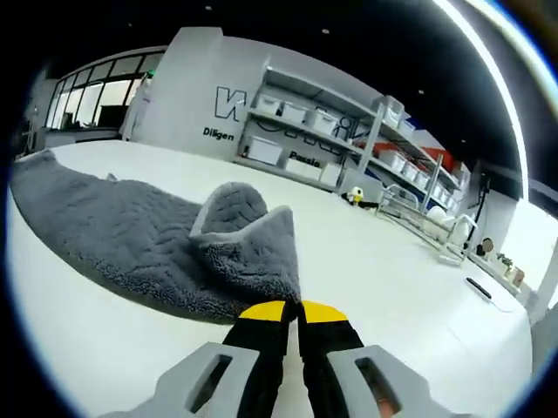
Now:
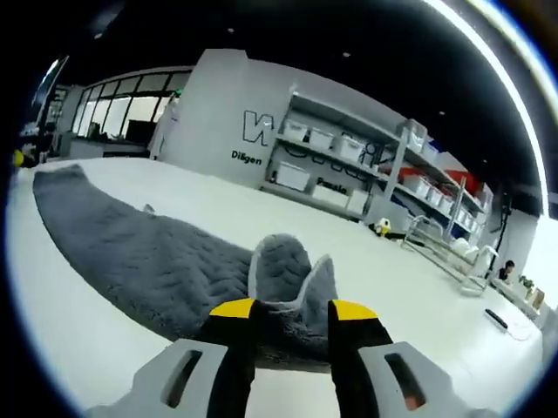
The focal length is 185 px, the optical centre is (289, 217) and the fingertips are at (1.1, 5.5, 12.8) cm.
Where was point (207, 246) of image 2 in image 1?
[164, 202]
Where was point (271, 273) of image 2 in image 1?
[222, 218]
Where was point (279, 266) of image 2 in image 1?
[232, 211]
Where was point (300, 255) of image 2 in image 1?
[257, 204]
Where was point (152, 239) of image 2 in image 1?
[110, 199]
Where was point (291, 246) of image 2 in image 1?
[248, 193]
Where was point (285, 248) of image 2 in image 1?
[241, 194]
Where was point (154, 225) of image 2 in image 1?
[114, 188]
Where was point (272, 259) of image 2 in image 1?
[226, 204]
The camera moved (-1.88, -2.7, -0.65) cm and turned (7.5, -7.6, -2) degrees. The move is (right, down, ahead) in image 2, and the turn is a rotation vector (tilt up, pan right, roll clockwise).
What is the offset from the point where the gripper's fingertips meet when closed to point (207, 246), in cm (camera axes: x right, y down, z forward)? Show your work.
In image 1: (164, 202)
Lens distortion: too large to triangulate
Depth ≈ 21.4 cm
Right of the camera ≈ -10.2 cm
Down from the camera ≈ 3.6 cm
From the fingertips = (right, down, depth) − fingertips = (-10.2, 3.6, 21.4) − (1.1, 5.5, 12.8) = (-11.3, -1.9, 8.6) cm
Would closing now pinch that exact spot? no
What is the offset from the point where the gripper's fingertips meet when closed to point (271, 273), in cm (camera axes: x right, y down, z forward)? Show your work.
In image 1: (222, 218)
Lens distortion: too large to triangulate
Depth ≈ 18.2 cm
Right of the camera ≈ -1.8 cm
Down from the camera ≈ 5.8 cm
From the fingertips = (right, down, depth) − fingertips = (-1.8, 5.8, 18.2) − (1.1, 5.5, 12.8) = (-2.9, 0.3, 5.4) cm
Would closing now pinch that exact spot? no
